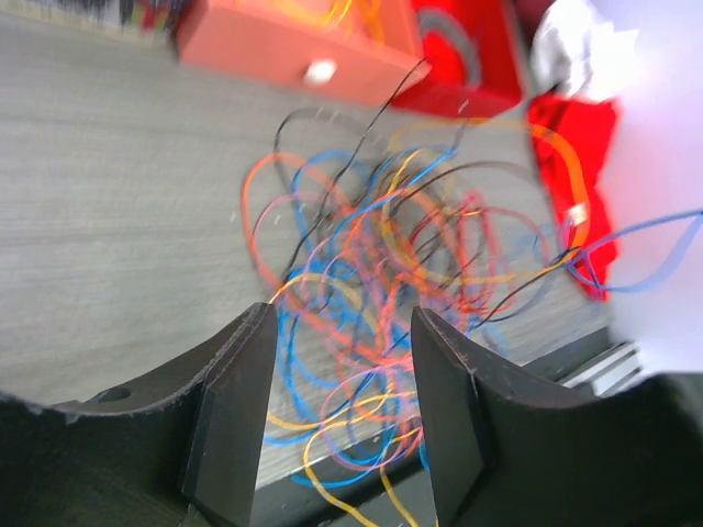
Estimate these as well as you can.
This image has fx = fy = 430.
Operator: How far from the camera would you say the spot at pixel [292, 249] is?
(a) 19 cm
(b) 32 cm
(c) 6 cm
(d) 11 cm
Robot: b
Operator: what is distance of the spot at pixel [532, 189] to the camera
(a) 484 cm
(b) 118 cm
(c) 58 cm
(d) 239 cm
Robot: c
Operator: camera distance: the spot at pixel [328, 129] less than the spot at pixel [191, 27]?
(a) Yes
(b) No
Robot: b
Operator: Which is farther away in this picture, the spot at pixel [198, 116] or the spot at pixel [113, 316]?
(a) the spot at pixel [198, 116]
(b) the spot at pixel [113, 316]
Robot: a
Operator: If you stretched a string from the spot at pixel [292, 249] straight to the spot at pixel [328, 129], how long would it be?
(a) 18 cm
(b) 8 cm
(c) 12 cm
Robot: c
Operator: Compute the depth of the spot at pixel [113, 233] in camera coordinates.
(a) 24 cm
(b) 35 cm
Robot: a
